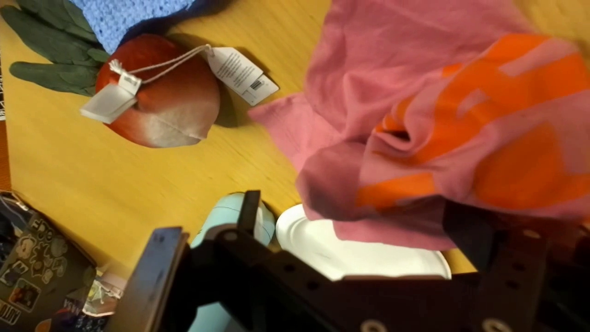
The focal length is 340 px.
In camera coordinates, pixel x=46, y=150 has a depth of 481 mm.
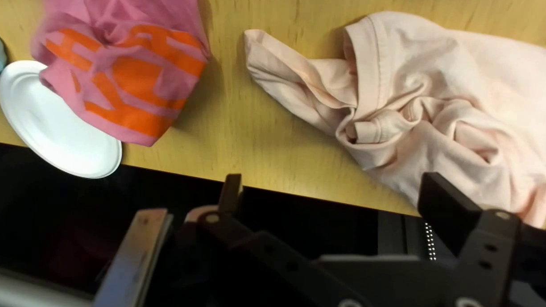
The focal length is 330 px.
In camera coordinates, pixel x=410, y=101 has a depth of 256 mm.
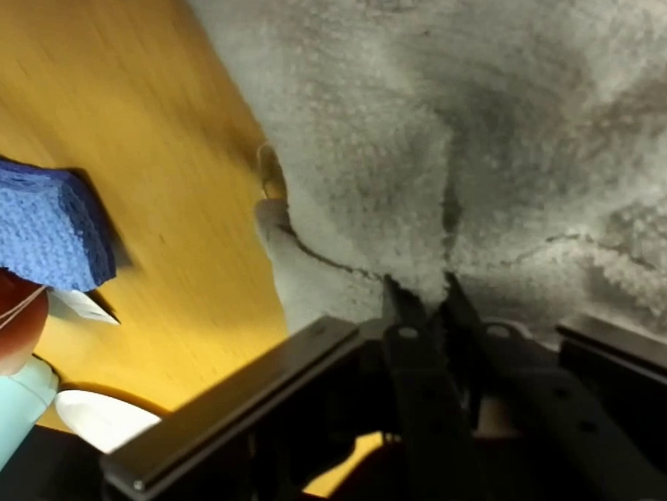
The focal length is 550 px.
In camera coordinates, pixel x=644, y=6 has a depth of 116 mm.
